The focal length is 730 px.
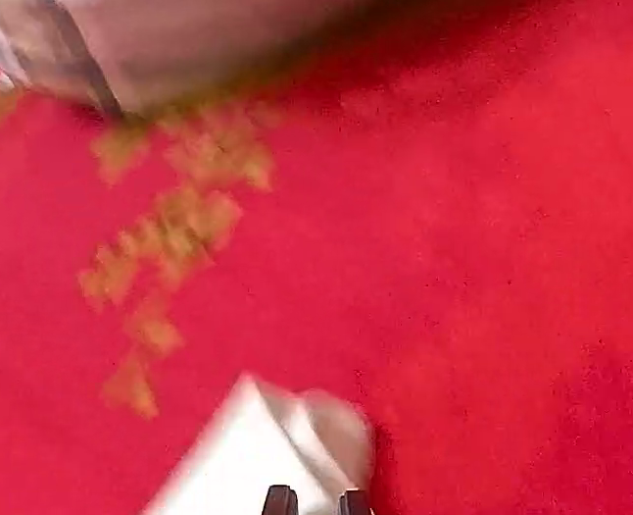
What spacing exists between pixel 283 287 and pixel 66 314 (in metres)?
0.157

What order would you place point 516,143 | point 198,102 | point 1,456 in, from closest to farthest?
point 516,143
point 1,456
point 198,102

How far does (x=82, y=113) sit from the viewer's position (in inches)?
24.91

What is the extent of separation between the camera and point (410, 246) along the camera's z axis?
10.45 inches

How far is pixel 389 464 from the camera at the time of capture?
0.202 m

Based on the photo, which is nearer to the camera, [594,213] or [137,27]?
[594,213]

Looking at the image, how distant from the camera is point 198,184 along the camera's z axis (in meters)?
0.403

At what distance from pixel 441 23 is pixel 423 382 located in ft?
0.772

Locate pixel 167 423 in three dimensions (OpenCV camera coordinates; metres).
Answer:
(-0.058, 0.064, 0.276)

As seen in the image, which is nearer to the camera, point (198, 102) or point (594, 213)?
point (594, 213)

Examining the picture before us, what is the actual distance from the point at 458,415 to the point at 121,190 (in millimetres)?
318

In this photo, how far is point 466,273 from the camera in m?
0.239

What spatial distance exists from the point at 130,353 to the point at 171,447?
0.073 meters

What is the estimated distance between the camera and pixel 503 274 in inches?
9.06

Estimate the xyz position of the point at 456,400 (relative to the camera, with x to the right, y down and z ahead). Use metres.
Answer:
(0.040, 0.040, 0.205)

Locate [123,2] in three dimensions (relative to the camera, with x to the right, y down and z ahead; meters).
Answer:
(-0.101, -0.137, 0.367)

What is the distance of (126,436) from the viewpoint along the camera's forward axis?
28.5 centimetres

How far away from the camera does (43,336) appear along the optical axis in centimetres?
38.3

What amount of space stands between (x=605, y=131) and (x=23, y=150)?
578 mm

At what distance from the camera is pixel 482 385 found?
204 mm

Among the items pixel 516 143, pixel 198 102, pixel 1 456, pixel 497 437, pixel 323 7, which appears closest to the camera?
pixel 497 437

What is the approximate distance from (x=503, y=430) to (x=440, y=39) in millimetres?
240

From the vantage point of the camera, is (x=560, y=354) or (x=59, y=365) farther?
(x=59, y=365)
